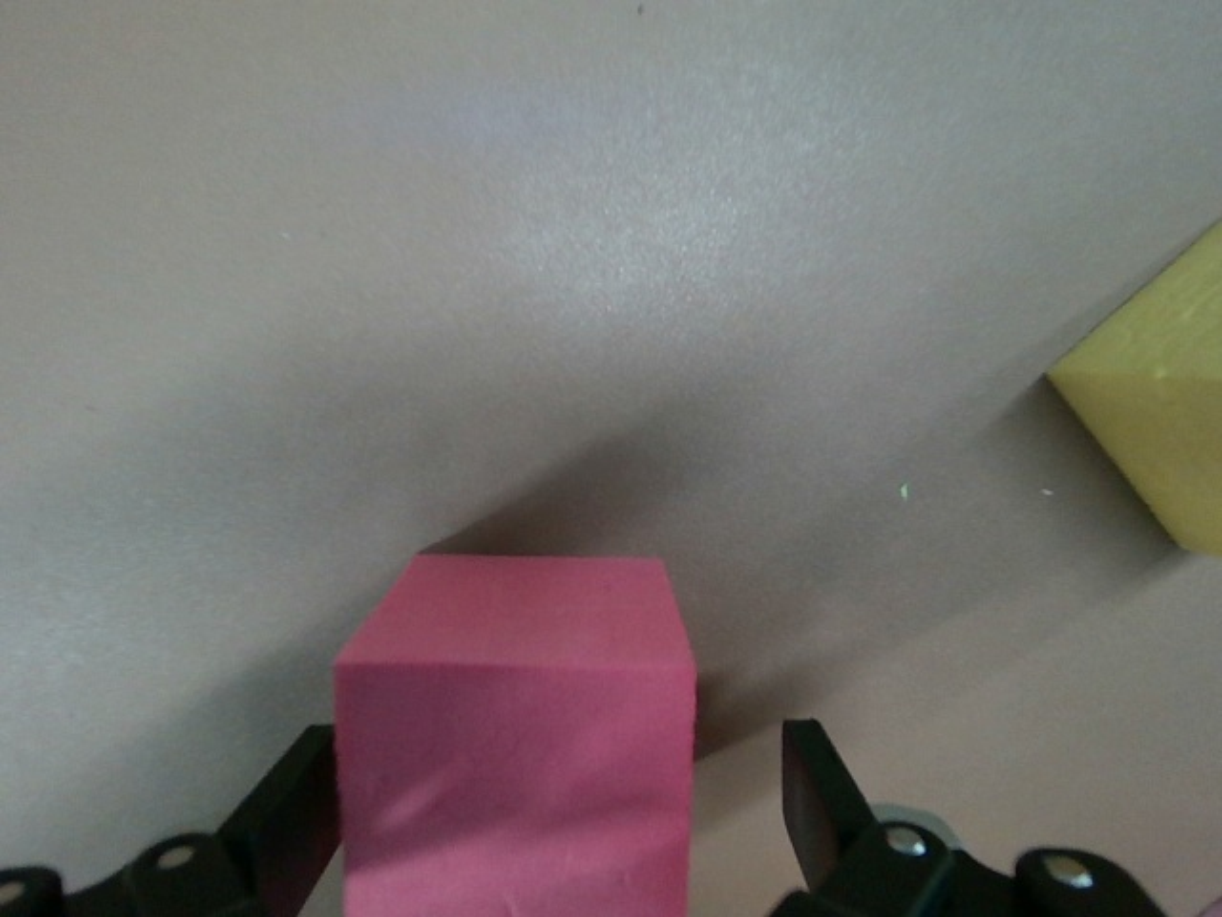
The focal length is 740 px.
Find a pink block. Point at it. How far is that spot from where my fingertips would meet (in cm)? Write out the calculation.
Where the fingertips would meet: at (566, 730), depth ≈ 16.4 cm
Pink block: at (516, 692), depth ≈ 11.8 cm
Ahead = object depth − fingertip depth = 11.8 − 16.4 = -4.6 cm
Right of the fingertips ≈ -0.5 cm
Down from the fingertips ≈ -2.3 cm
Straight-line distance = √(ahead² + right² + down²) = √((-4.6)² + (-0.5)² + (-2.3)²) = 5.2 cm
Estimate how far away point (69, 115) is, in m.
0.157
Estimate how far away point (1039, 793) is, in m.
0.196
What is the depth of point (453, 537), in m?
0.177
